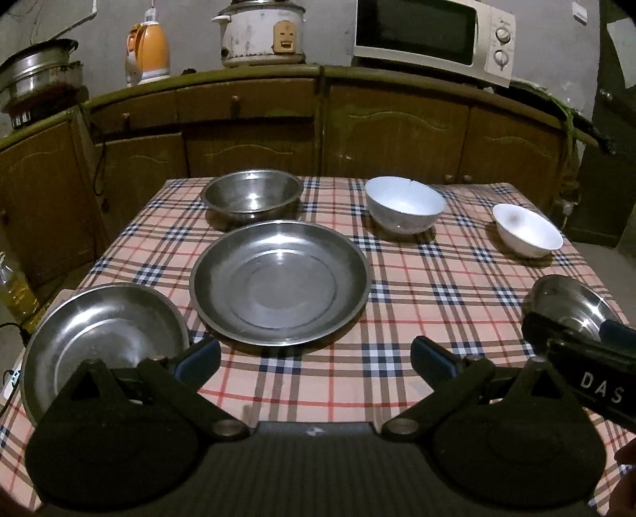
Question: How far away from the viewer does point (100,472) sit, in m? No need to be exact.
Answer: I'd say 0.04 m.

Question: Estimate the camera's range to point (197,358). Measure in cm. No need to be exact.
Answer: Depth: 11 cm.

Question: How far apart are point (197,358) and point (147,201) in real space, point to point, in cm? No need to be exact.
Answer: That's roughly 90 cm.

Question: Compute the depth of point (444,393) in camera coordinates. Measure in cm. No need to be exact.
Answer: Maybe 7 cm.

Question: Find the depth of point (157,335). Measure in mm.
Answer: Around 277 mm.

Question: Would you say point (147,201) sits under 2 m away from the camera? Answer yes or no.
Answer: yes

